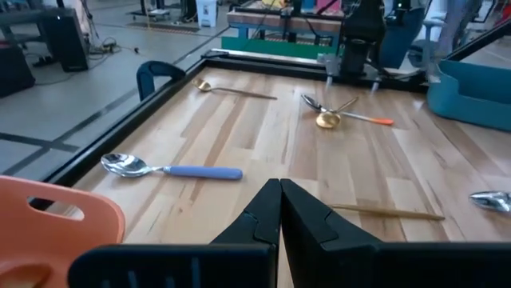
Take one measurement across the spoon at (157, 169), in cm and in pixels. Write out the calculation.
Actual size ≈ 15.8 cm
Edge pixels: (101, 162), (236, 179)
Size in pixels = √((236 - 101)² + (179 - 162)²) = 136 px
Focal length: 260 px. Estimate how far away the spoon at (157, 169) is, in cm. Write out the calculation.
Depth = focal length · actual size / size in pixels = 260 · 15.8 / 136 = 30.2 cm
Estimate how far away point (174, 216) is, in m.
0.262
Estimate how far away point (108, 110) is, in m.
2.248
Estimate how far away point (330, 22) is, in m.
1.542
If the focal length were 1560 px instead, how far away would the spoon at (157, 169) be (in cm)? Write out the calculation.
Depth = focal length · actual size / size in pixels = 1560 · 15.8 / 136 = 181.2 cm
